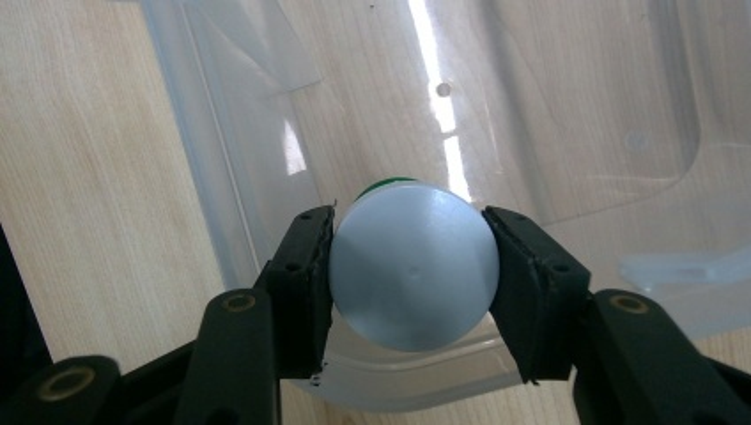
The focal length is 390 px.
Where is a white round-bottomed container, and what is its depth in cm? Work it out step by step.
Pixel: (411, 264)
Edges: (414, 181), (414, 351)
Apparent size = 351 − 181 = 170 px
Physical size ≈ 3.8 cm
Depth = focal length × physical size ÷ apparent size = 390 × 3.8 ÷ 170 = 8.7 cm
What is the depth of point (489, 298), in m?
0.086
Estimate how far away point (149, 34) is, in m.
0.174
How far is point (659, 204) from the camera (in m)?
0.178
